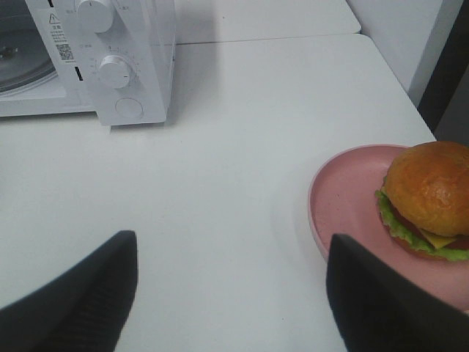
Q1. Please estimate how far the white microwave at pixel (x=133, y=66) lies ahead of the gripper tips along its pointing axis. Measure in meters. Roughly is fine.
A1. 0.36

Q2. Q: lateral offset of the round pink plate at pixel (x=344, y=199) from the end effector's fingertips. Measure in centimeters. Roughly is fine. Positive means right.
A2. 13

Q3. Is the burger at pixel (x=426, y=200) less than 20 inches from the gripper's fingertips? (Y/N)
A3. Y.

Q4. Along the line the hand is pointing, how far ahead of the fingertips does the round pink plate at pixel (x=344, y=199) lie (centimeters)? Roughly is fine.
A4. 28

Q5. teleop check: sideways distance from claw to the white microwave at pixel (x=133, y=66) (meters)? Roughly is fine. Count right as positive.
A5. -0.12

